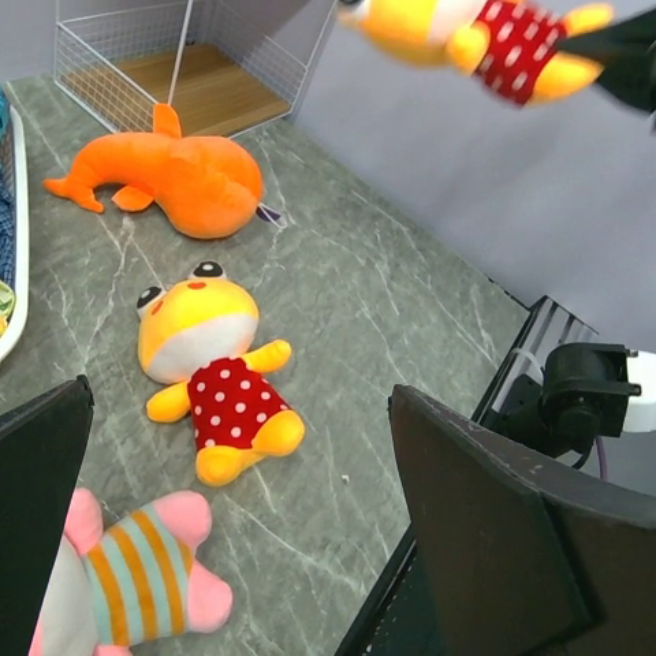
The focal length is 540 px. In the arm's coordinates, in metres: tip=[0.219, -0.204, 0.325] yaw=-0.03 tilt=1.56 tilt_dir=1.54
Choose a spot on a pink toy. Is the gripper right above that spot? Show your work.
Pink toy: at (130, 584)
Spot straight below the gripper: (127, 596)
Offset right in the image: about 0.000 m
Offset up in the image: about 0.007 m
Image right, in the arm's axes = (cos(yaw), sin(yaw)) = (cos(-0.03), sin(-0.03)) = (1.000, -0.030)
Image up, in the arm's axes = (-sin(yaw), cos(yaw)) = (0.030, 1.000)
Move = offset right * image right + offset up * image up = 0.000 * (1.000, -0.030) + 0.007 * (0.030, 1.000) = (0.000, 0.007) m
New position = tip + move = (0.219, -0.204) + (0.000, 0.007) = (0.219, -0.197) m
Distance to move = sqrt(0.000^2 + 0.007^2) = 0.007 m
Lined up (within 0.02 m)? 0.007 < 0.02, so yes
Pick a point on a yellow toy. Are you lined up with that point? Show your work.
Yellow toy: at (197, 328)
Spot straight below the gripper: (127, 596)
Offset right in the image: about 0.022 m
Offset up in the image: about 0.208 m
Image right, in the arm's axes = (cos(yaw), sin(yaw)) = (cos(-0.03), sin(-0.03)) = (1.000, -0.030)
Image up, in the arm's axes = (-sin(yaw), cos(yaw)) = (0.030, 1.000)
Move = offset right * image right + offset up * image up = 0.022 * (1.000, -0.030) + 0.208 * (0.030, 1.000) = (0.028, 0.207) m
New position = tip + move = (0.219, -0.204) + (0.028, 0.207) = (0.247, 0.003) m
Distance to move = sqrt(0.028^2 + 0.207^2) = 0.209 m
Lined up (within 0.02 m)? 0.209 >= 0.02, so no
